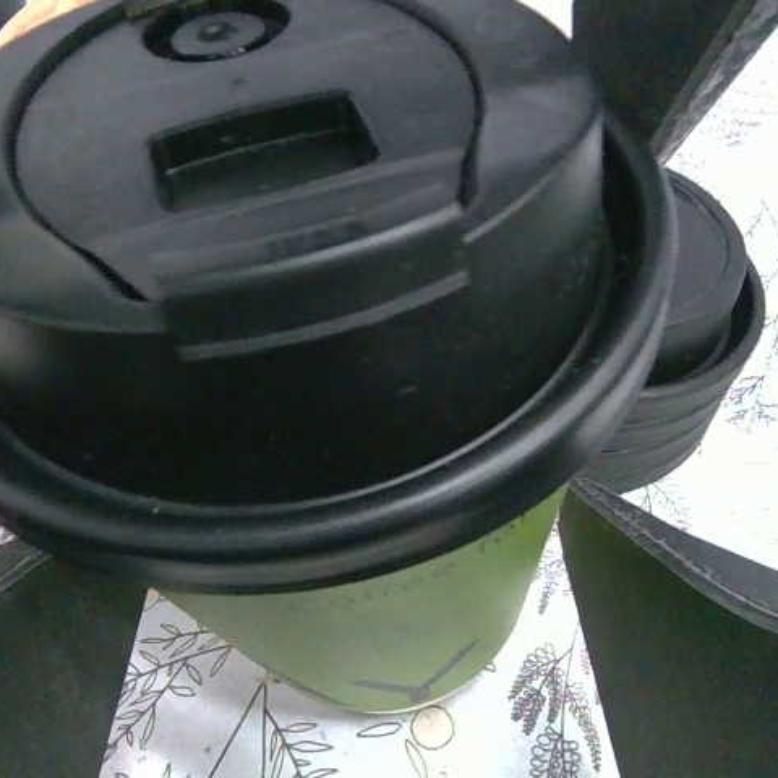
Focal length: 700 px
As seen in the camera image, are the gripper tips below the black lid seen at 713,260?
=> yes
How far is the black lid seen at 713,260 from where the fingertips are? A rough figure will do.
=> roughly 99 millimetres
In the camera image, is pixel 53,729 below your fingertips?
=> yes
